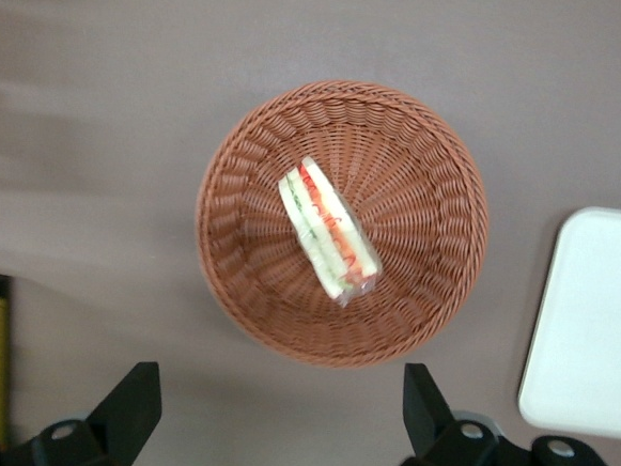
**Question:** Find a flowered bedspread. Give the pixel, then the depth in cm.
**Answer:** I can't answer that: there isn't a flowered bedspread in the photo.

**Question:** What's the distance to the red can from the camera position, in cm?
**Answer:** I can't answer that: there isn't a red can in the photo.

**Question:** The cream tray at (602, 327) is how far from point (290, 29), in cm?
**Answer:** about 48.8 cm

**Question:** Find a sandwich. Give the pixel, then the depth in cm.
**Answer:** (327, 231), 36.9 cm

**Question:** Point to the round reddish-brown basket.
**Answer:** (431, 167)

